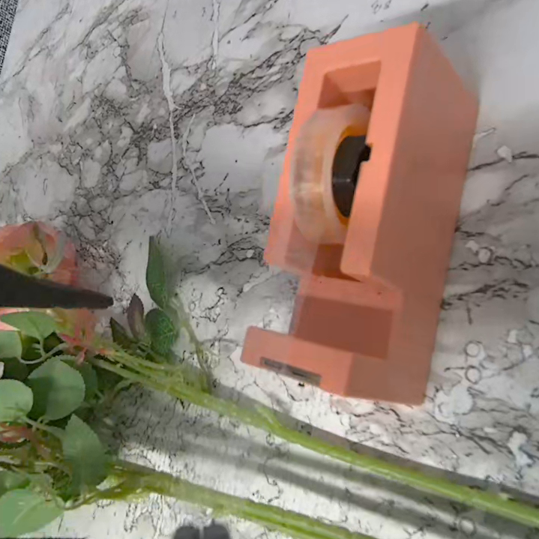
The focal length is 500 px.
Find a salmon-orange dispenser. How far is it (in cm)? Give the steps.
Position in the image: (382, 131)
Endpoints: (330, 391), (400, 27)
Apparent size = √((400 - 330)² + (391 - 27)²) = 371 px
Actual size ≈ 11.4 cm
Depth = focal length × actual size / apparent size = 500 × 11.4 / 371 = 15.4 cm
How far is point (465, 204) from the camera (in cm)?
19.6
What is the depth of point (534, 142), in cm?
18.3
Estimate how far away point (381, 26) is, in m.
0.24
